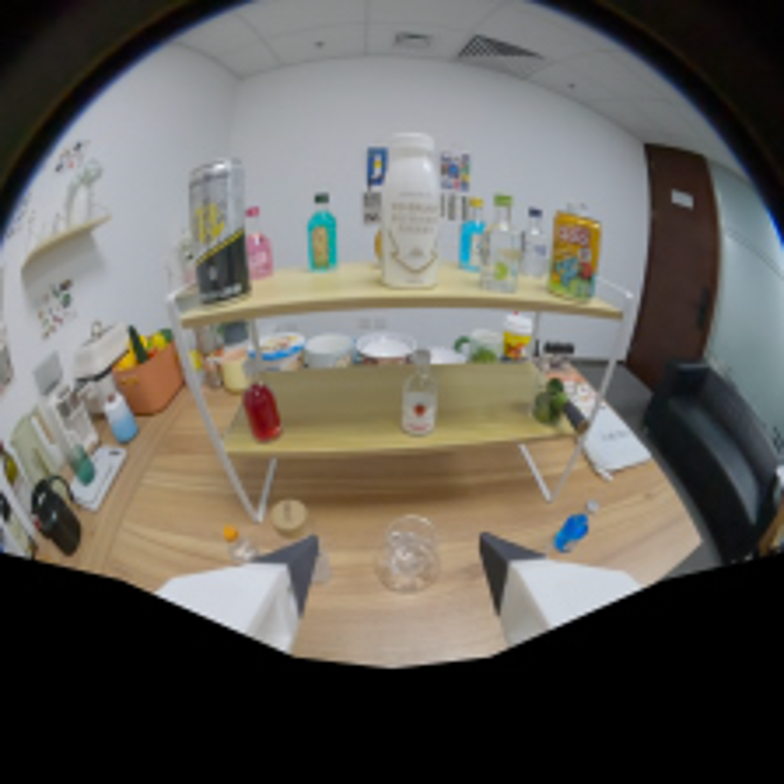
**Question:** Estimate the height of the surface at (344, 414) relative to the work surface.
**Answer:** 16.0 centimeters

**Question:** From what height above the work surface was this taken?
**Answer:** 39.8 centimeters

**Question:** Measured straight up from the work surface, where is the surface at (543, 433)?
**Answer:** 16.1 centimeters

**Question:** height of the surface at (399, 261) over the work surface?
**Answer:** 35.8 centimeters

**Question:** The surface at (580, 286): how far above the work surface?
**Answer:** 35.0 centimeters

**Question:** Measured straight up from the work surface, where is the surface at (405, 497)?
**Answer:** 0.0 centimeters

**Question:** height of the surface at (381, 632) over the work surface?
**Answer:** 0.0 centimeters

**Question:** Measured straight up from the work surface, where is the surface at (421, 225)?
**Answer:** 39.1 centimeters

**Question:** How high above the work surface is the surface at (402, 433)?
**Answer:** 16.0 centimeters

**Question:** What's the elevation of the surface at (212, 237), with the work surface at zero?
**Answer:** 39.9 centimeters

